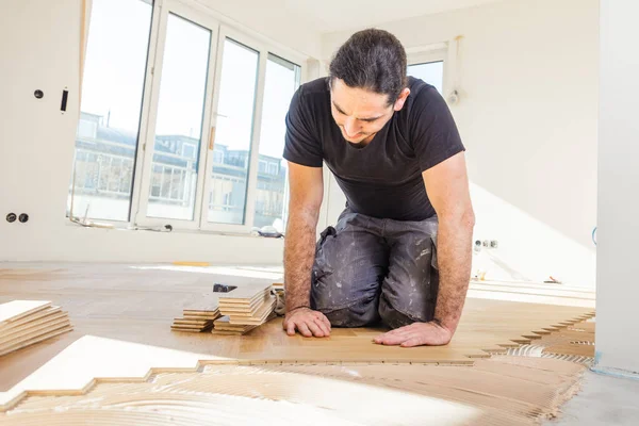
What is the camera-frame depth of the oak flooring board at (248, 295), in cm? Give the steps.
Edge pixels: (218, 299), (269, 292)
Physical size parallel to the image plane ~ 15.6 cm
Apparent size = sqrt((269 - 218)**2 + (299 - 292)**2) = 51 px
Focal length ~ 480 px
Depth = focal length * physical size / apparent size = 480 * 15.6 / 51 = 146.8 cm
